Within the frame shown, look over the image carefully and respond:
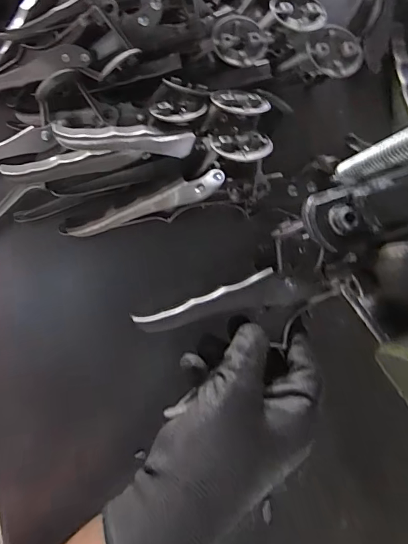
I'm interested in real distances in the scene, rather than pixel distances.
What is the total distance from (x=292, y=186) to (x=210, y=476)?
8.67 inches

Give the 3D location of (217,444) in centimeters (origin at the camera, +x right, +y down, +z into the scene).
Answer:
(0.3, 8.5, 25.7)

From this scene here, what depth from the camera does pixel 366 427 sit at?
394mm

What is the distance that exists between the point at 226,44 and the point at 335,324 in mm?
251

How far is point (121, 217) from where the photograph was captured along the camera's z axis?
325mm

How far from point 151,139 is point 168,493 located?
21.7cm

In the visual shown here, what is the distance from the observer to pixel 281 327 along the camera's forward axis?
0.319 m

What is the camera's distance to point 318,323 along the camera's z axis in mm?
394

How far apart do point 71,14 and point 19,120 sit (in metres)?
0.105

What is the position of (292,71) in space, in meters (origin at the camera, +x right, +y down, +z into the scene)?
(0.077, -0.178, 0.336)

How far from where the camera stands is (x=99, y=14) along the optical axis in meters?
0.291

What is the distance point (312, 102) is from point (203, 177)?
0.180 m

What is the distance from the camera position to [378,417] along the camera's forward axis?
395 mm

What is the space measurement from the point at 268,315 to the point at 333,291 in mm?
51

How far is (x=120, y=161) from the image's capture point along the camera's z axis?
30.9 cm

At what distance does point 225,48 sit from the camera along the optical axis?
302 mm

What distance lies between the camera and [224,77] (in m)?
0.335

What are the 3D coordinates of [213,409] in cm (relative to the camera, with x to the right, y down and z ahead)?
(0.1, 7.0, 26.4)
